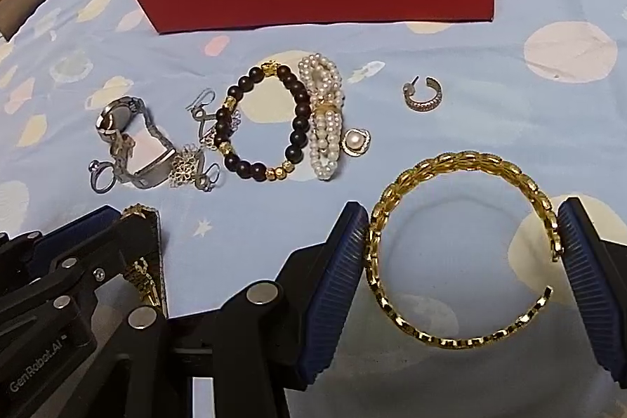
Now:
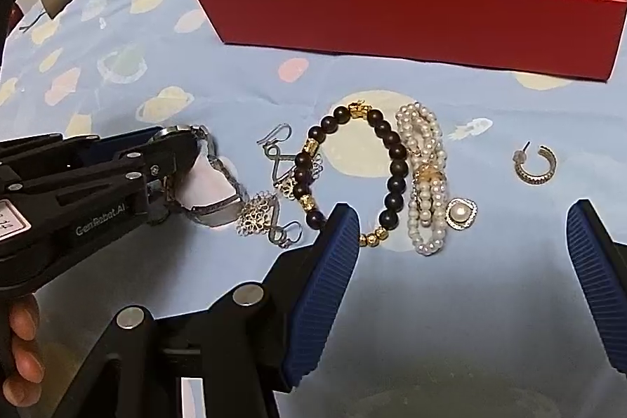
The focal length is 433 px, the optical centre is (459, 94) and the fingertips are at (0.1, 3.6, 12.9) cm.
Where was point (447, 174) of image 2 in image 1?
[345, 111]
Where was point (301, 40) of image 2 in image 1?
[223, 20]
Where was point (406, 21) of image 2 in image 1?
out of view
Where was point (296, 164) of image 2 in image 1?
[217, 119]
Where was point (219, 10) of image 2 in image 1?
[153, 2]
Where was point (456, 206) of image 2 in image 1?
[351, 135]
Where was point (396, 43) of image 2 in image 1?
[303, 11]
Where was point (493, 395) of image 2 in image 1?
[391, 304]
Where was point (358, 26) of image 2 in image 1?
out of view
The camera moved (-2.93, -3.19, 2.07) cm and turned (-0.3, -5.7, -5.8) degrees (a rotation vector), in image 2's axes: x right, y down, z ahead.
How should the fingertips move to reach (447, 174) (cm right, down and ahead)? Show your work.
Match in image 1: (345, 111)
Lens distortion: small
With the camera's turn undone = (345, 111) rotated by (0.3, 5.7, 5.8) degrees = (389, 99)
Disparity in y = 99 - 174 = -75 px
Pixels from centre = 99 - 94 = 5 px
Depth = (focal length * move down - pixels from centre * move ahead) / disparity = (433 * (-3.19) - 5 * 2.07) / (-75) = (-1381.27 - 10.35) / (-75) = -1391.62 / (-75) = 18.6 cm
Right of the camera = (x - centre x) * depth / focal length = (447 - 459) * 18.6 / 433 = -0.5 cm
Down from the camera = (y - centre y) * depth / focal length = (174 - 94) * 18.6 / 433 = 3.4 cm
From the fingertips = (right, down, depth) - fingertips = (-0.5, 3.4, 18.6) - (0.1, 3.6, 12.9) = (-0.6, -0.2, 5.7) cm
Between the fingers? no
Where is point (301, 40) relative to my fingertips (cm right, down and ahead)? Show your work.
Match in image 1: (223, 20)
Lens distortion: too large to triangulate
Estimated depth: about 23.5 cm
Right of the camera: about -9.0 cm
Down from the camera: about -3.1 cm
From the fingertips = (right, down, depth) - fingertips = (-9.0, -3.1, 23.5) - (0.1, 3.6, 12.9) = (-9.1, -6.7, 10.6) cm
Between the fingers? no
